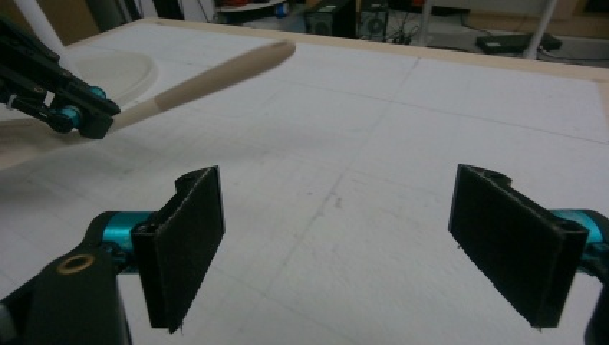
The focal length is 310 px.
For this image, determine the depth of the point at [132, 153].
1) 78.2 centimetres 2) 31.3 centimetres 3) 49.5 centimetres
2
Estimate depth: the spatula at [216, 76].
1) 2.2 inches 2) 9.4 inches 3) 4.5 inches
2
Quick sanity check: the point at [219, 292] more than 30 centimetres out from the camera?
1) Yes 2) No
2
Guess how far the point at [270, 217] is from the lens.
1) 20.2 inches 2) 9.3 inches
2
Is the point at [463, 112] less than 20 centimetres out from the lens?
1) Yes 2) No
2
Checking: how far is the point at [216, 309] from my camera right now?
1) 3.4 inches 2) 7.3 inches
2
